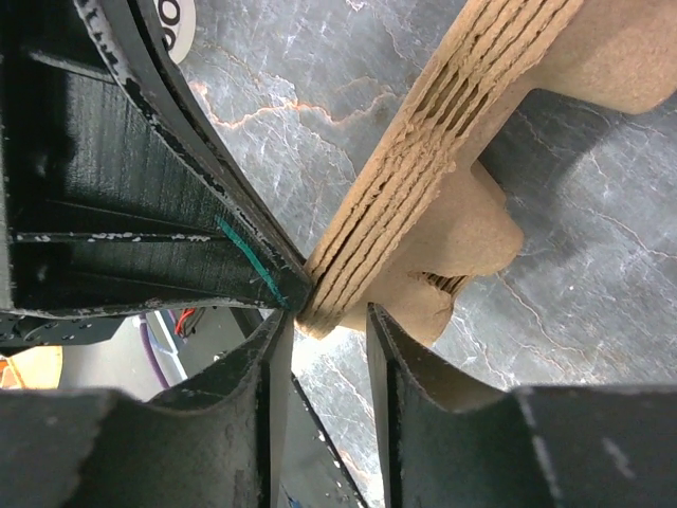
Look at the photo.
Question: Work out which of point (130,21) and point (378,478) is closer to the camera.
Answer: Point (130,21)

Question: What's the 3D distance point (413,132) to point (378,478) (centimeters)?
Answer: About 22.0 centimetres

Question: Depth ordering question: point (413,132) in front of point (590,186) relative to the camera?
Answer: Yes

Question: Estimate depth: point (384,88). Use centimeters.
Answer: About 22.0 centimetres

Question: Quick one: point (81,194) or point (295,271), which is farther out from the camera?
Answer: Point (295,271)

